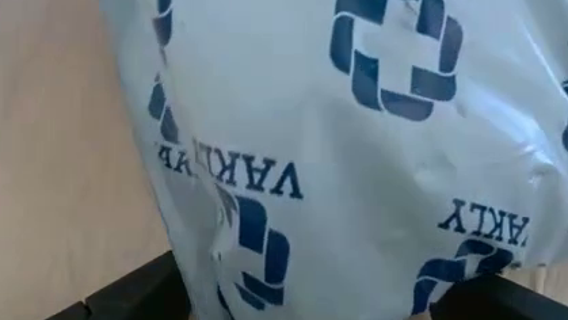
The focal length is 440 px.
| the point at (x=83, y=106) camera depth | 120 mm |
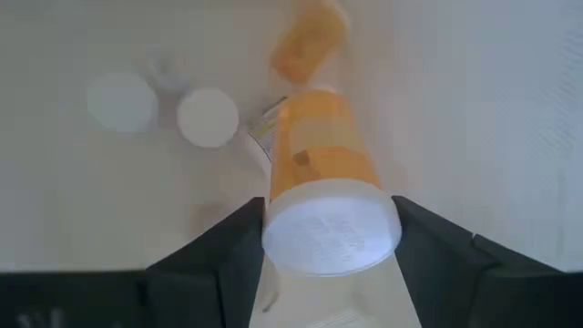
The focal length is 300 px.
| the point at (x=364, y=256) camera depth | 93 mm |
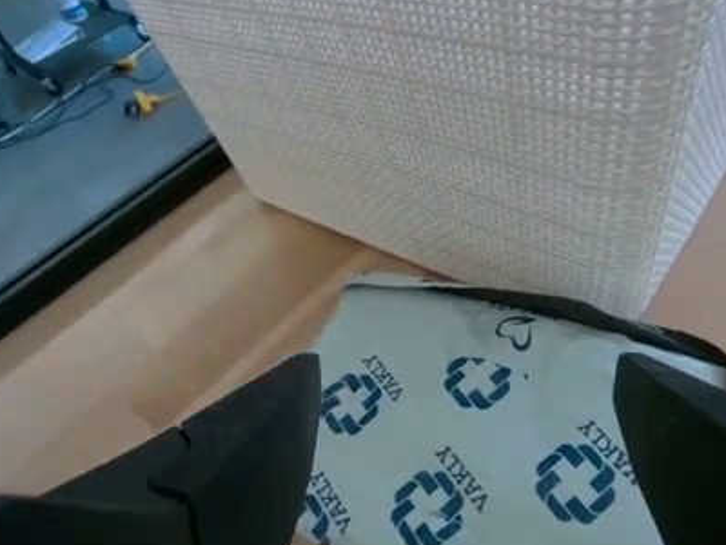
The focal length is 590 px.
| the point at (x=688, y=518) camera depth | 79 mm |
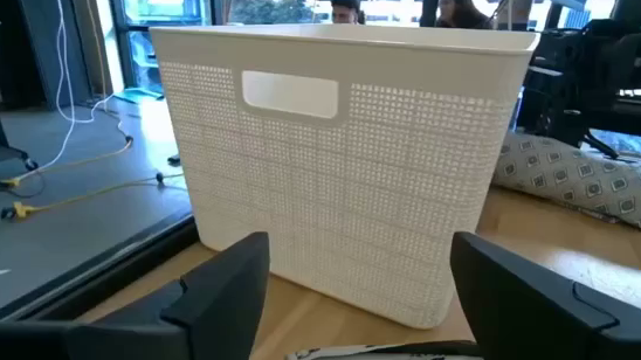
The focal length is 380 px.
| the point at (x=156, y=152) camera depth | 3271 mm |
